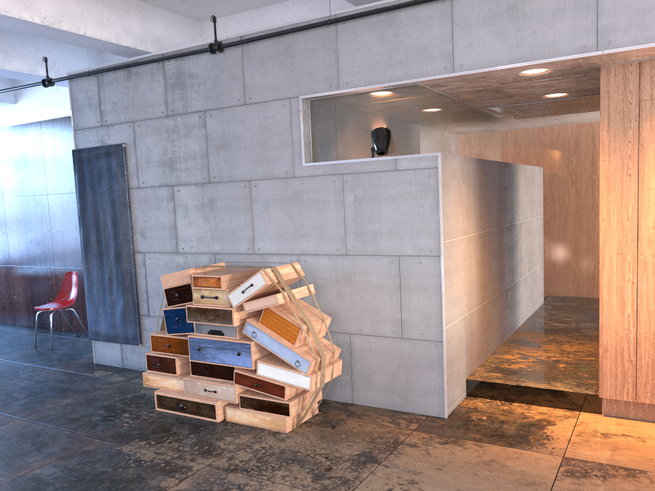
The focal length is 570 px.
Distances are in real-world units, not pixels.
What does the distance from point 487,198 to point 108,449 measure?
401cm

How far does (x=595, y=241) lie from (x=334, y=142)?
5249 millimetres

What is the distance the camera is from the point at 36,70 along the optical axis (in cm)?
684

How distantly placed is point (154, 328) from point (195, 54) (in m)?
2.89

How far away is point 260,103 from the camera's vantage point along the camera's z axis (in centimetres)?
517

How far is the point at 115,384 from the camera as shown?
19.3 feet

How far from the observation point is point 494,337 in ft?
19.5

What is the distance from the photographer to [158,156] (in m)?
5.85

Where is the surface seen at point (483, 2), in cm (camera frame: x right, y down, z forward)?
(96, -185, 411)

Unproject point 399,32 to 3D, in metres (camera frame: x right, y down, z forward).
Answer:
(0.37, -1.77, 4.45)

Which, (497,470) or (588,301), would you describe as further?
(588,301)

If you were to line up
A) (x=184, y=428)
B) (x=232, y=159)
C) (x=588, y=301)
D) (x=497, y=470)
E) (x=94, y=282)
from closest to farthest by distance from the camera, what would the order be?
(x=497, y=470)
(x=184, y=428)
(x=232, y=159)
(x=94, y=282)
(x=588, y=301)

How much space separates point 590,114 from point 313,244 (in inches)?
163

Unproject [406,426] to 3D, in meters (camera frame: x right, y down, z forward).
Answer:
(0.44, 1.34, 4.50)

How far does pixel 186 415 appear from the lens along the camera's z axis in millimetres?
4926

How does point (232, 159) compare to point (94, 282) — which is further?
point (94, 282)

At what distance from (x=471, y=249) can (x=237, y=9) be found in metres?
3.77

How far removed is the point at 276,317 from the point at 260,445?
0.97m

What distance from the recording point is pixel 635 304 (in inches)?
169

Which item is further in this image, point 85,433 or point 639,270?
point 85,433

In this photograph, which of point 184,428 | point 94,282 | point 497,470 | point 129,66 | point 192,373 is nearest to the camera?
point 497,470

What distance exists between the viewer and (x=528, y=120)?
7.28 m

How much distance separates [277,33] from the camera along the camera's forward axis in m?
4.87
